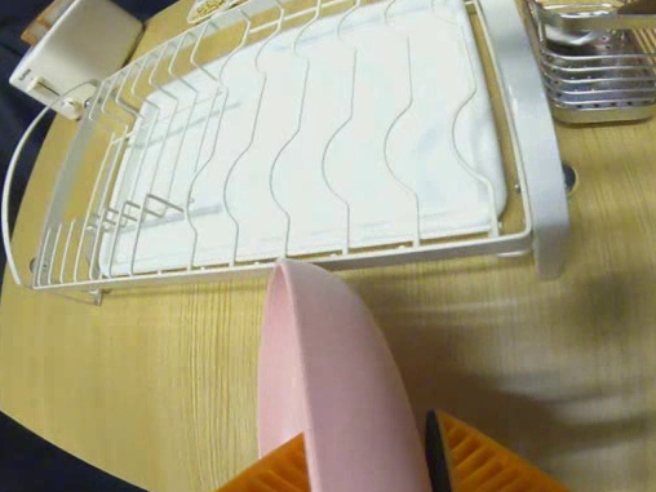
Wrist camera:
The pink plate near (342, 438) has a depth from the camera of 8.4 centimeters.
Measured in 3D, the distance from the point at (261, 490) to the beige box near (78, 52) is 62.4 centimeters.
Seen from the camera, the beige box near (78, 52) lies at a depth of 45.4 centimeters.
